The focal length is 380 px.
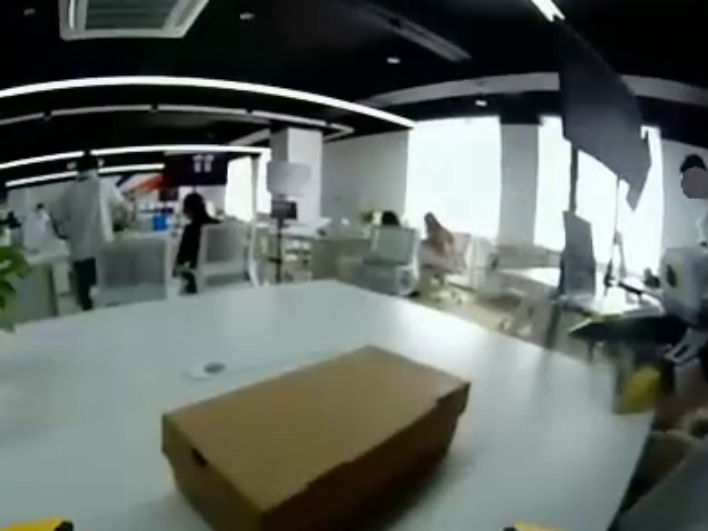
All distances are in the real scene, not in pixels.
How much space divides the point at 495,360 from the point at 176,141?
6.58m

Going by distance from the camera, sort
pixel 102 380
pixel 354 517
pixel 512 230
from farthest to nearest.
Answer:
pixel 512 230
pixel 102 380
pixel 354 517

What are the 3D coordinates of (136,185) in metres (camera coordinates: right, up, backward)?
(-3.522, 1.527, -5.595)

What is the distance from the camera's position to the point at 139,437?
383 mm

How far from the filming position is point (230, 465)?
237 millimetres

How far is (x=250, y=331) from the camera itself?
814mm

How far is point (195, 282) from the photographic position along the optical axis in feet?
8.15

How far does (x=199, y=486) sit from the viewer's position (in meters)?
0.25

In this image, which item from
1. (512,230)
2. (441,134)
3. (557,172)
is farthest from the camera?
(441,134)

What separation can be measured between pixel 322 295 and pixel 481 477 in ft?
2.91

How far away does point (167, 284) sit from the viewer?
6.613 ft

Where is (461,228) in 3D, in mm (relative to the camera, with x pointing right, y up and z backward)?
(1419, 527, -4925)

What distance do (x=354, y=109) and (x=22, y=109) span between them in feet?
14.07

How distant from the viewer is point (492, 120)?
4.55m

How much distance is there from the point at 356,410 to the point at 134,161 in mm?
6637

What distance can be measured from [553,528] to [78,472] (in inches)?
20.65

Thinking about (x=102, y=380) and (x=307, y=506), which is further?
(x=102, y=380)

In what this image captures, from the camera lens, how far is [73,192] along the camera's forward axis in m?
2.14

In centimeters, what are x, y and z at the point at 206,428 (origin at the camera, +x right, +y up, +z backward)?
(-12.1, -13.3, -27.8)

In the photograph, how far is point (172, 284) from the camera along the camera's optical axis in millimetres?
2096

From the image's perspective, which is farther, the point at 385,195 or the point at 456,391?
the point at 385,195

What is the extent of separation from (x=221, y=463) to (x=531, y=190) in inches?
186.91

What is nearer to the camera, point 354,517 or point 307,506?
point 307,506
